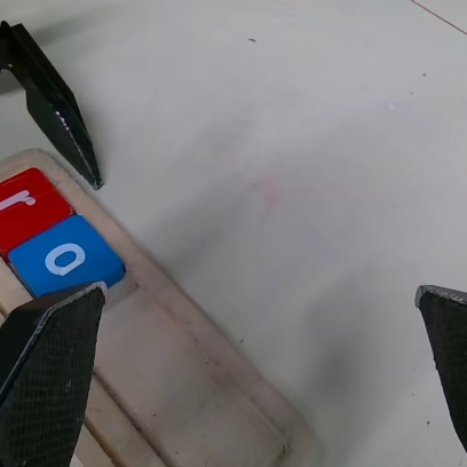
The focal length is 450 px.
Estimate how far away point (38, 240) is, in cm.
17.0
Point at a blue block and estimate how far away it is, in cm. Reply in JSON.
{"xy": [65, 256], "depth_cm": 16.7}
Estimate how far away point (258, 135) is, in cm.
22.1
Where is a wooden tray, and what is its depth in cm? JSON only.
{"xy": [196, 449], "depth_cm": 14.1}
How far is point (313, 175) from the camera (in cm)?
20.9
